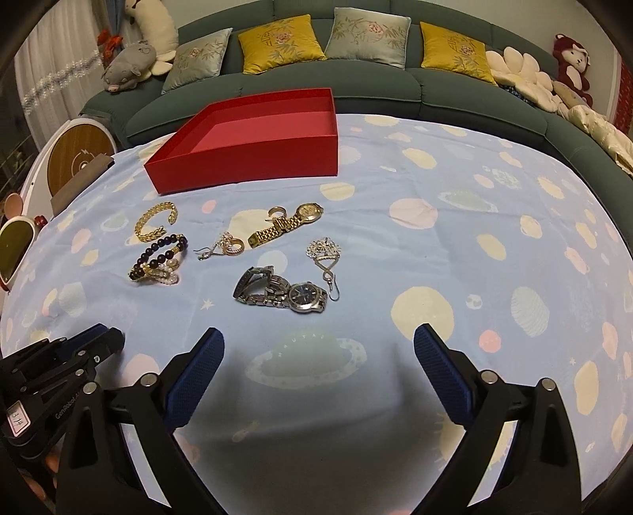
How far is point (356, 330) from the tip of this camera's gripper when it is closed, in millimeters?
34

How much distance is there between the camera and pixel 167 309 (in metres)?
0.17

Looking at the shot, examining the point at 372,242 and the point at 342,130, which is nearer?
the point at 372,242

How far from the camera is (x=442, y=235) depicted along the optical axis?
195mm

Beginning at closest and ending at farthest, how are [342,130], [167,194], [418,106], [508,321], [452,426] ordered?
[452,426], [508,321], [167,194], [342,130], [418,106]

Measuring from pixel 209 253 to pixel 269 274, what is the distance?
74 mm

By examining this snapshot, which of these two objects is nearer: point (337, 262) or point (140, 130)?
point (337, 262)

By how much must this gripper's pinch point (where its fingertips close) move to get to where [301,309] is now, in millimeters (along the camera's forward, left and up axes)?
(28, 11, 2)

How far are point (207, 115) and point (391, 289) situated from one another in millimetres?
445

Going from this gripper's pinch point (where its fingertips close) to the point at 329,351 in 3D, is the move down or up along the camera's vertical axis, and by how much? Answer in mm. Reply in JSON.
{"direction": "down", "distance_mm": 22}

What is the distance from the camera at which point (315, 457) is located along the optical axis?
0.332ft

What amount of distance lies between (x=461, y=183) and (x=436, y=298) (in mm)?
168

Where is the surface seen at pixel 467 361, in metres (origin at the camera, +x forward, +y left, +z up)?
(0.074, -0.058, -0.040)

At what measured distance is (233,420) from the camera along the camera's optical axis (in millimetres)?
116

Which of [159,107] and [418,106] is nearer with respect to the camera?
[418,106]

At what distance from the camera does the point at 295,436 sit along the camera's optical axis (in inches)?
4.34

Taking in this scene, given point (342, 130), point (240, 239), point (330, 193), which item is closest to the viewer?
point (240, 239)

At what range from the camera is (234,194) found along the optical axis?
0.25m

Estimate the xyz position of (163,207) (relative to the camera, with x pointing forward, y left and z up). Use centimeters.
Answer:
(24.8, 18.5, 5.9)

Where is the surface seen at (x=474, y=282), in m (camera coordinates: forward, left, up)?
(0.163, -0.125, -0.020)

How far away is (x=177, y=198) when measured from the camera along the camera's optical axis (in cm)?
25.8

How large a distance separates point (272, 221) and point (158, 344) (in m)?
0.14

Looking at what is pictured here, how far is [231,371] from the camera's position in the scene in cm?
13.7

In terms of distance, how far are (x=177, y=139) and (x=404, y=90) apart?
0.81 metres

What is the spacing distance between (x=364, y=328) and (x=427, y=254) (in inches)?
3.26

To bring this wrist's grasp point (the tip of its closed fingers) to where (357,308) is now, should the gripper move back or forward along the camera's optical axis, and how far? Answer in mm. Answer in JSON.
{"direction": "forward", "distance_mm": 31}

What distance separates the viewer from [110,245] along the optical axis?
0.724ft
